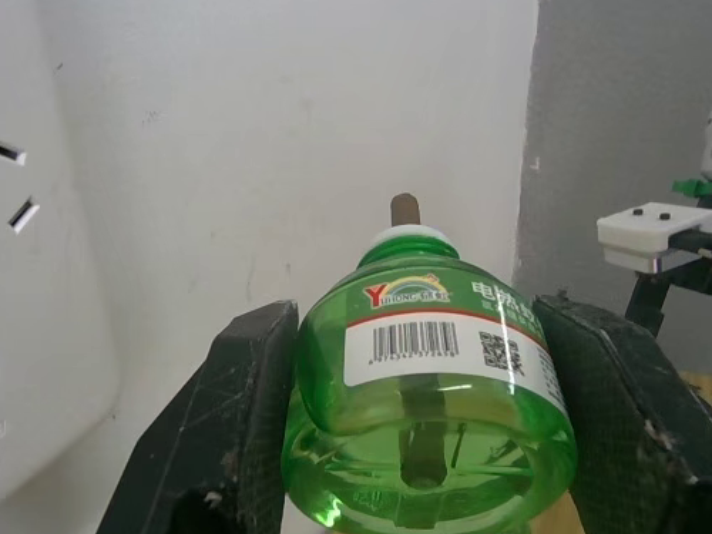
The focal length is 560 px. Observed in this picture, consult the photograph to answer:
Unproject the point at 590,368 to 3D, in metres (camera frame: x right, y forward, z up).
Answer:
(0.031, 0.075, -0.014)

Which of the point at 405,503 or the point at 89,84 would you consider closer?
the point at 405,503

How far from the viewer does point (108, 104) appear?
174 millimetres

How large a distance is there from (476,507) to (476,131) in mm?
443

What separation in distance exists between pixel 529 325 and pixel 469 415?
0.059ft

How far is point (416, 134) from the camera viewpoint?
38.0 centimetres

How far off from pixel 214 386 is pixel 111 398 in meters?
0.105

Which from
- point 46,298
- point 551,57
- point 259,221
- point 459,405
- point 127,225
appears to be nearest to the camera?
point 459,405

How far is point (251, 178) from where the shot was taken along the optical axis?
9.40 inches

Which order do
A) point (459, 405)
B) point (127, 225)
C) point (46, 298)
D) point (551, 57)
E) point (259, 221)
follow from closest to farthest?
point (459, 405) < point (46, 298) < point (127, 225) < point (259, 221) < point (551, 57)

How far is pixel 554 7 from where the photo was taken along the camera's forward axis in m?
0.572

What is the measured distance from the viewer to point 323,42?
274 millimetres

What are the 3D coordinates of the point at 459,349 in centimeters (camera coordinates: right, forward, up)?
(1.3, 6.9, -1.0)

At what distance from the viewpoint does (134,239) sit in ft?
0.616

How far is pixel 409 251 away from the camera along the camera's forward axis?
0.101m

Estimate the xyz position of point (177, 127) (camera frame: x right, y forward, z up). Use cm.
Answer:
(-6.3, 20.0, 4.9)

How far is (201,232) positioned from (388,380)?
0.163 m

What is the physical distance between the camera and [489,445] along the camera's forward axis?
0.073 m

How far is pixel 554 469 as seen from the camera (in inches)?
2.99

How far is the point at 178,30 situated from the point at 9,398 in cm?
13.1

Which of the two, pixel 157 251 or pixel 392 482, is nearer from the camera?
pixel 392 482

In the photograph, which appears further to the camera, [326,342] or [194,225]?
[194,225]
